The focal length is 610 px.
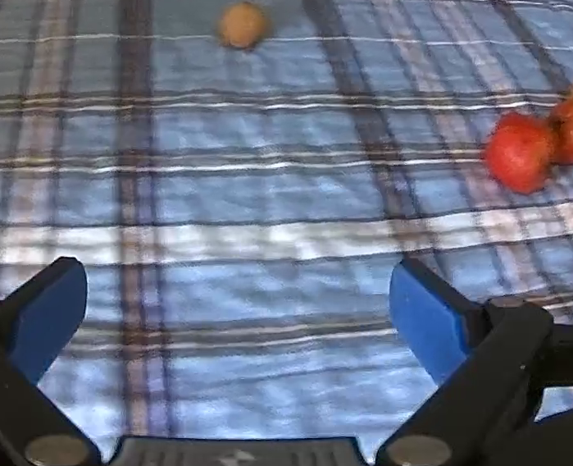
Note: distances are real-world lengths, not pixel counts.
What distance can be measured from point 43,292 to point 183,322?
0.299 feet

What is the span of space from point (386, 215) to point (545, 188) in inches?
3.24

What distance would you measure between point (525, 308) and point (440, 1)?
0.295m

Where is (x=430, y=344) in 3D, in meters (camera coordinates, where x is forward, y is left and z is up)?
(0.124, -0.030, -0.024)

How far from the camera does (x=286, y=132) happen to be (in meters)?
0.265

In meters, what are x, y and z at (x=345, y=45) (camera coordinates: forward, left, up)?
(0.310, -0.032, 0.097)

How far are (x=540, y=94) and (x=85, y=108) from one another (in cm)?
23.2

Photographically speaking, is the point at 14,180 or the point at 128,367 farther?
the point at 14,180

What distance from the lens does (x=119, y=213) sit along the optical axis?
0.227m

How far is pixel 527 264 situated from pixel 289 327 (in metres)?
0.103

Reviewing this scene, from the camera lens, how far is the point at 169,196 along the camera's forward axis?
23.6 cm

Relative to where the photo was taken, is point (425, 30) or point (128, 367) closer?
point (128, 367)

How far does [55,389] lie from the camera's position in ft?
0.587

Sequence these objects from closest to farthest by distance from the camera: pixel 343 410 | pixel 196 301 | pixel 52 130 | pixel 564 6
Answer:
pixel 343 410
pixel 196 301
pixel 52 130
pixel 564 6

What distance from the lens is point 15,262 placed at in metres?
0.208

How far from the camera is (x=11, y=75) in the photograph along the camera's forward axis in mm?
265

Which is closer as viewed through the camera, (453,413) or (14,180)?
(453,413)

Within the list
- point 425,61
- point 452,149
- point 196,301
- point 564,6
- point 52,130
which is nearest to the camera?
point 196,301

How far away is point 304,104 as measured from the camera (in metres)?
0.278

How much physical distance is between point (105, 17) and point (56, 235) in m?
0.141

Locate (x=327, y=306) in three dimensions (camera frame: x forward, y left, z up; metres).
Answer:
(0.216, -0.015, -0.026)

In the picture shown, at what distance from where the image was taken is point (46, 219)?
0.221 m

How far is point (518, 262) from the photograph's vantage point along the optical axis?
23.8 cm
